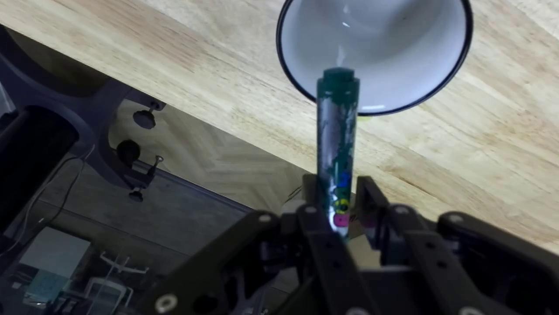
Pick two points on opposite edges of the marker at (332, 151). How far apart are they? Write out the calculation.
True span ≈ 1.7 cm
Edges: (317, 150), (353, 153)
Apparent span = √((353 − 317)² + (153 − 150)²) = 36 px
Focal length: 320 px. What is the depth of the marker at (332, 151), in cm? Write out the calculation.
Distance = focal length × true span ÷ apparent span = 320 × 1.7 ÷ 36 = 15.1 cm
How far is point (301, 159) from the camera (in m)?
0.409
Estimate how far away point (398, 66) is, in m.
0.207
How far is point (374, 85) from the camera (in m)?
0.207
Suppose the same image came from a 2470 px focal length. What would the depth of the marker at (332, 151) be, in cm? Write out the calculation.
Distance = focal length × true span ÷ apparent span = 2470 × 1.7 ÷ 36 = 116.6 cm
